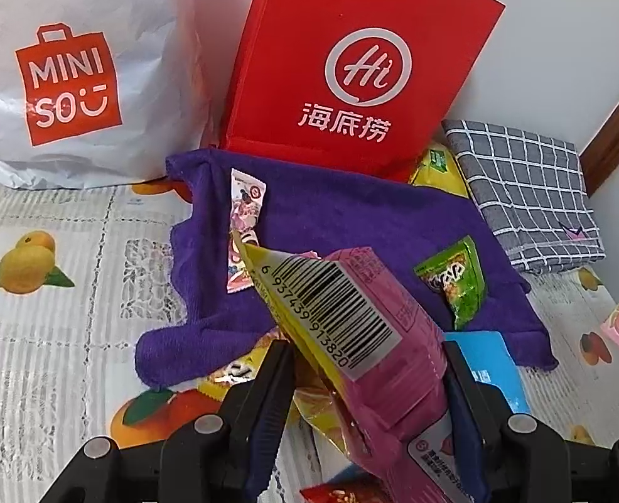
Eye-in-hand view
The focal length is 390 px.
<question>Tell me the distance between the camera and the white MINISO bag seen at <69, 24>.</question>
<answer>Approximately 20.3 cm.</answer>
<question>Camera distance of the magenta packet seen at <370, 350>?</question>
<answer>Approximately 9.5 cm.</answer>
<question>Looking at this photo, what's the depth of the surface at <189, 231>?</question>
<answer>Approximately 29.3 cm.</answer>
